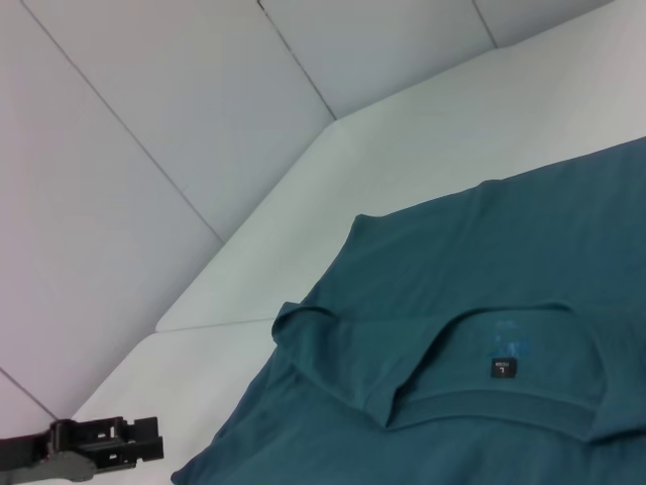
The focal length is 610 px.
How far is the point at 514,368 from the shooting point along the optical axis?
0.410m

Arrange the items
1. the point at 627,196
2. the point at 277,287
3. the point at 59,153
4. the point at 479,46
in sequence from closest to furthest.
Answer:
1. the point at 627,196
2. the point at 277,287
3. the point at 59,153
4. the point at 479,46

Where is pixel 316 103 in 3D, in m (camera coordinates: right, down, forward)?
(-0.025, -0.288, 1.241)

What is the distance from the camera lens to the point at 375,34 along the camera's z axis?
1084mm

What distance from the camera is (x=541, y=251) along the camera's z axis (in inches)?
19.46

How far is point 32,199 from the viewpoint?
0.855 m

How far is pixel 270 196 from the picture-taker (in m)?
1.137

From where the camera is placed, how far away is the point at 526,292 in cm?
46.5

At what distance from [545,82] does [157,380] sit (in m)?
0.611

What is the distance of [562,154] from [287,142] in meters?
0.668

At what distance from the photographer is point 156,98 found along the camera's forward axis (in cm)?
100.0

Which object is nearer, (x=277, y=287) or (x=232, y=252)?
(x=277, y=287)

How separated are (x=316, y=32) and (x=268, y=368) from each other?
74.9 cm

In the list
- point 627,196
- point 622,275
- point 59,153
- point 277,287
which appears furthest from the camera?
point 59,153

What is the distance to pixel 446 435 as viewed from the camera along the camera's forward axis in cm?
40.1

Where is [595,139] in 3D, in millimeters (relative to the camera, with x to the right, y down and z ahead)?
(252, -100, 583)

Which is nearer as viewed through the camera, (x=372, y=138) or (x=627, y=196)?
(x=627, y=196)

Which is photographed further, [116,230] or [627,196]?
[116,230]

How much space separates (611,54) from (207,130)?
0.639 metres

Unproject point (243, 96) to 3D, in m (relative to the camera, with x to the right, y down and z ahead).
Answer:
(-0.155, -0.272, 1.119)

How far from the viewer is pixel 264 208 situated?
1.089m

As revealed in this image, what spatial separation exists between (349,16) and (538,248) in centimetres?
72.2

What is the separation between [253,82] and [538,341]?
857 mm
